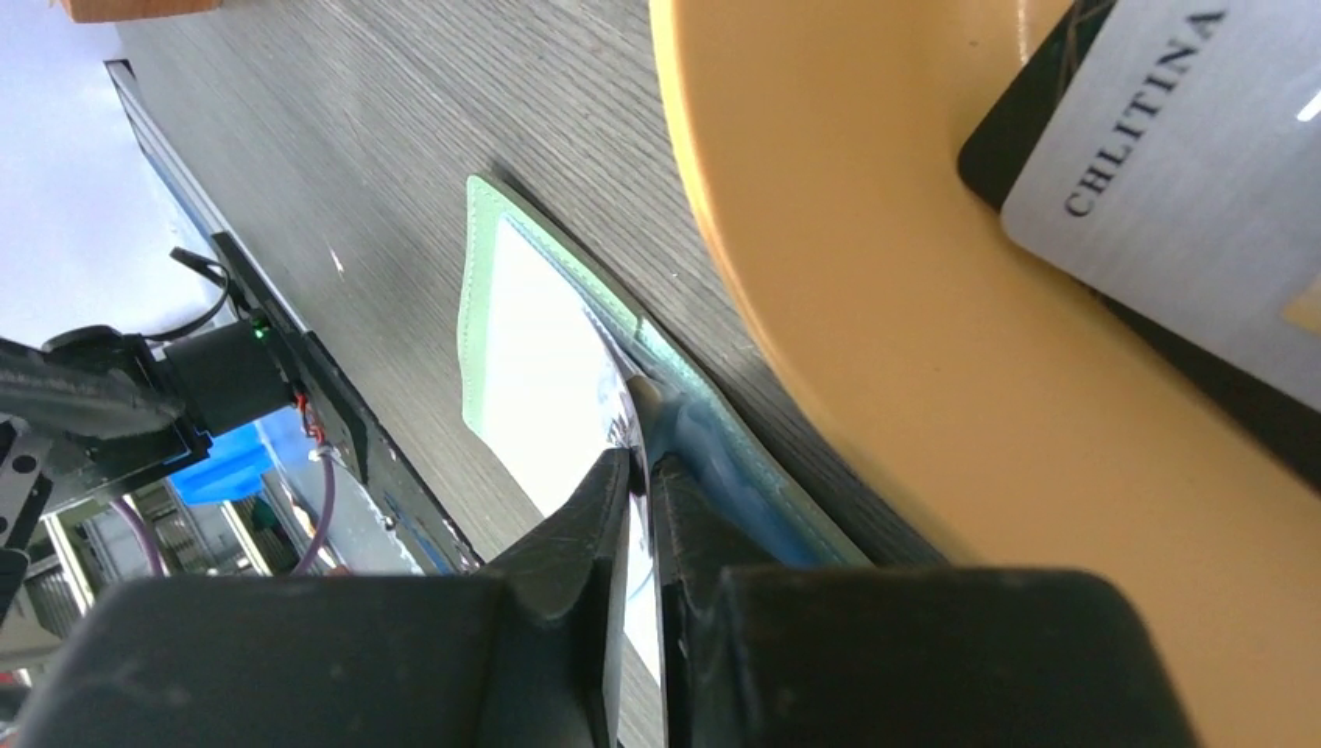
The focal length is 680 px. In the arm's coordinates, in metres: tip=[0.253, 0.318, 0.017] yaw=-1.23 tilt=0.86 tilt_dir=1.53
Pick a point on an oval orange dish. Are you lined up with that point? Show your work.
Oval orange dish: at (873, 359)
Spot straight below the gripper: (646, 459)
Error right in the picture ≈ 0.064 m
Error up in the picture ≈ 0.069 m
Picture right, in the arm's axes = (cos(yaw), sin(yaw)) = (cos(-1.23), sin(-1.23)) = (0.334, -0.942)
Picture up, in the arm's axes = (-sin(yaw), cos(yaw)) = (0.942, 0.334)
Move = error right · picture right + error up · picture up = 0.064 · (0.334, -0.942) + 0.069 · (0.942, 0.334) = (0.086, -0.037) m
Target = tip + move = (0.253, 0.318) + (0.086, -0.037) = (0.339, 0.281) m
Length of the move = √(0.086² + (-0.037)²) = 0.094 m
Lined up (within 0.02 m)? 0.094 ≥ 0.02, so no
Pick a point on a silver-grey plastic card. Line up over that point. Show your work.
Silver-grey plastic card: at (1184, 179)
Spot straight below the gripper: (646, 459)
Error right in the picture ≈ 0.075 m
Error up in the picture ≈ 0.080 m
Picture right, in the arm's axes = (cos(yaw), sin(yaw)) = (cos(-1.23), sin(-1.23)) = (0.334, -0.942)
Picture up, in the arm's axes = (-sin(yaw), cos(yaw)) = (0.942, 0.334)
Move = error right · picture right + error up · picture up = 0.075 · (0.334, -0.942) + 0.080 · (0.942, 0.334) = (0.100, -0.044) m
Target = tip + move = (0.253, 0.318) + (0.100, -0.044) = (0.353, 0.274) m
Length of the move = √(0.100² + (-0.044)²) = 0.109 m
Lined up before moving (within 0.02 m)? 0.109 ≥ 0.02, so no
